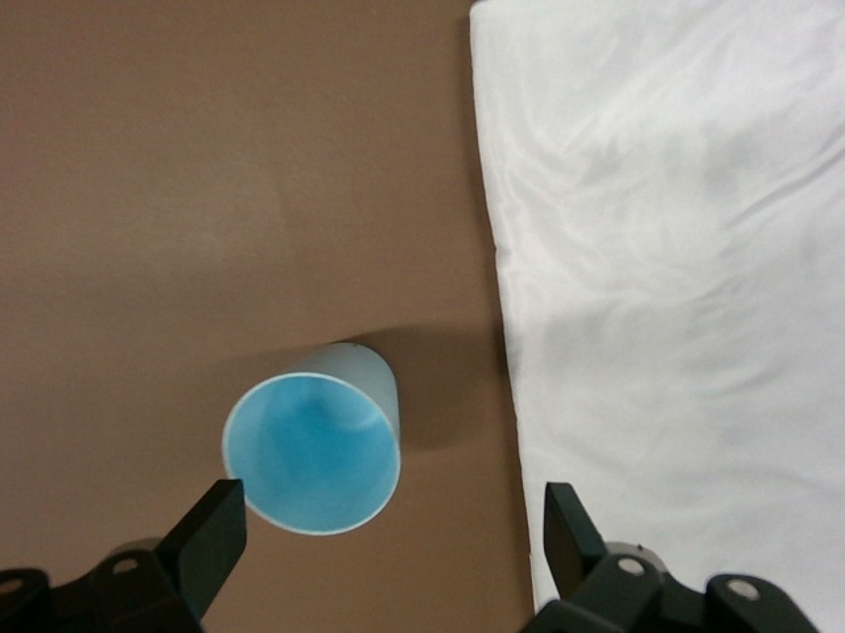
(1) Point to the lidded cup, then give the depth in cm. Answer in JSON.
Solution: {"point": null, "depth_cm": null}
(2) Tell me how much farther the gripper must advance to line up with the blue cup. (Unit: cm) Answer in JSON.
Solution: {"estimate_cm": 11.2}
